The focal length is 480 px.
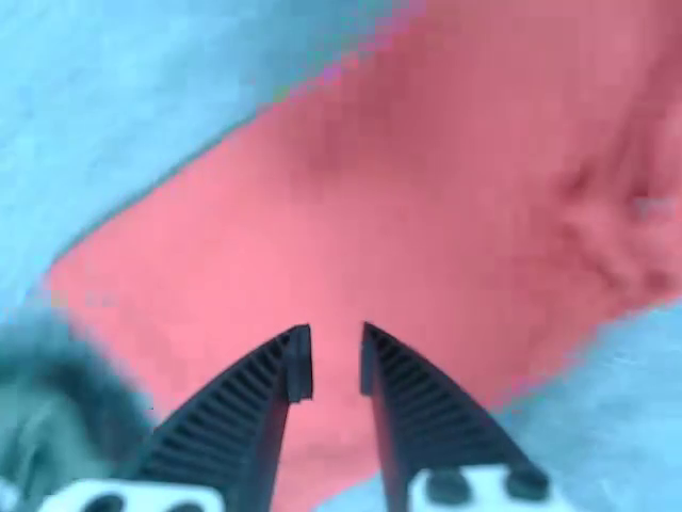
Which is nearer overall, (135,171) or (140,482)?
(140,482)

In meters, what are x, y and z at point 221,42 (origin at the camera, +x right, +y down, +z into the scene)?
(-0.043, -0.079, 0.177)

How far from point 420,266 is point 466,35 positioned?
8.7 cm

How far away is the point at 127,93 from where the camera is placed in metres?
0.183

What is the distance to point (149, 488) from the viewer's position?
0.073m

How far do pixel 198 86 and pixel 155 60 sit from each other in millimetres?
18

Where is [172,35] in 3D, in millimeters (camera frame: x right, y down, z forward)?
(-61, -81, 177)

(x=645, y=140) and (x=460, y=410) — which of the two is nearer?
(x=460, y=410)

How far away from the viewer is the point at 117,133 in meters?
0.187

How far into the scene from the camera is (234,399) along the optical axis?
0.328ft

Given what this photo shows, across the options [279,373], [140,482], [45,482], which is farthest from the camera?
[45,482]

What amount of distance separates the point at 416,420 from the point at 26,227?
184mm

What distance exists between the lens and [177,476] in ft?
0.264

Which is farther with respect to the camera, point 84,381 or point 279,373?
point 84,381

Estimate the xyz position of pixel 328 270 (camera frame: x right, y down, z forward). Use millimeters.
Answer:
(-4, 5, 197)

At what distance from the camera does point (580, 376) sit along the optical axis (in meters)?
0.205

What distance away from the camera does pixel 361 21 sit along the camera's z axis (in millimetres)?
173

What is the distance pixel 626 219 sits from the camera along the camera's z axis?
0.187 m

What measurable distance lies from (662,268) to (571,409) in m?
0.069

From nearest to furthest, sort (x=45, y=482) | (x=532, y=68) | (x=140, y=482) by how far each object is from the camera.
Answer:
(x=140, y=482) → (x=532, y=68) → (x=45, y=482)

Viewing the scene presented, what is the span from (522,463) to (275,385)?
0.169ft

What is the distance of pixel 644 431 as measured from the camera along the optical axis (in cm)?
21.0

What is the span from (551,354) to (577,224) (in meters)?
0.056
